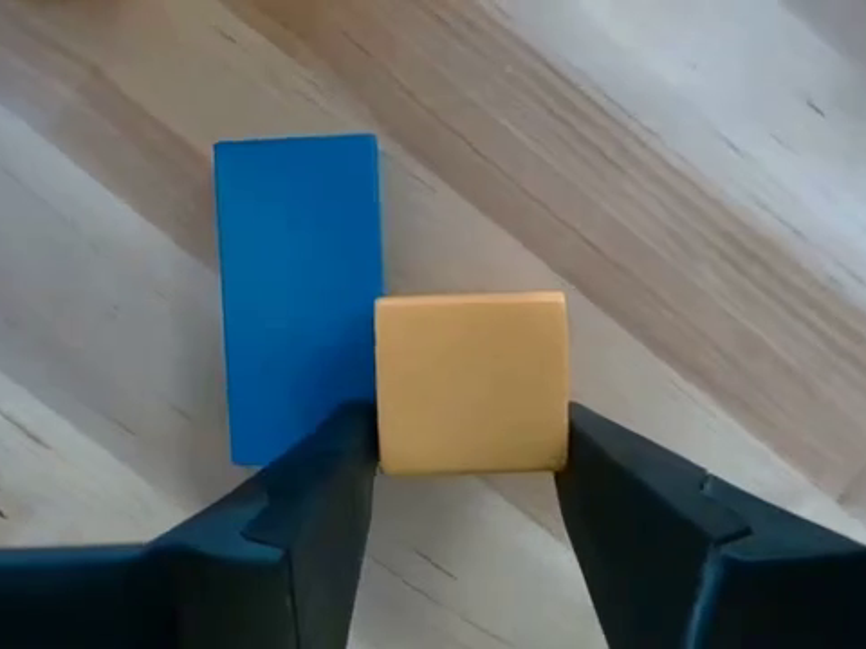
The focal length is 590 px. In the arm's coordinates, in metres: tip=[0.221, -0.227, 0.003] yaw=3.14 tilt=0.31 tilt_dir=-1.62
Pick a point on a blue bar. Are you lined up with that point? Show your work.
Blue bar: at (298, 294)
Going straight down, the gripper lands at: (470, 424)
Offset right in the picture ≈ -0.031 m
Offset up in the picture ≈ 0.024 m
Picture right, in the arm's axes = (cos(yaw), sin(yaw)) = (cos(3.14), sin(3.14)) = (-1.000, 0.002)
Picture up, in the arm's axes = (-sin(yaw), cos(yaw)) = (-0.002, -1.000)
Move = offset right × picture right + offset up × picture up = -0.031 × (-1.000, 0.002) + 0.024 × (-0.002, -1.000) = (0.031, -0.024) m
New position = tip + move = (0.221, -0.227) + (0.031, -0.024) = (0.252, -0.251) m
Distance to move = √(0.031² + (-0.024)²) = 0.039 m
Lined up (within 0.02 m)? 0.039 ≥ 0.02, so no
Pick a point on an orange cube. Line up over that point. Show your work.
Orange cube: at (469, 383)
Going straight down, the gripper lands at: (470, 424)
Offset right in the picture ≈ -0.002 m
Offset up in the picture ≈ 0.010 m
Picture right, in the arm's axes = (cos(yaw), sin(yaw)) = (cos(3.14), sin(3.14)) = (-1.000, 0.002)
Picture up, in the arm's axes = (-sin(yaw), cos(yaw)) = (-0.002, -1.000)
Move = offset right × picture right + offset up × picture up = -0.002 × (-1.000, 0.002) + 0.010 × (-0.002, -1.000) = (0.002, -0.010) m
New position = tip + move = (0.221, -0.227) + (0.002, -0.010) = (0.223, -0.237) m
Distance to move = √(0.002² + (-0.010)²) = 0.010 m
Lined up before the move (within 0.02 m)? 0.010 < 0.02, so yes
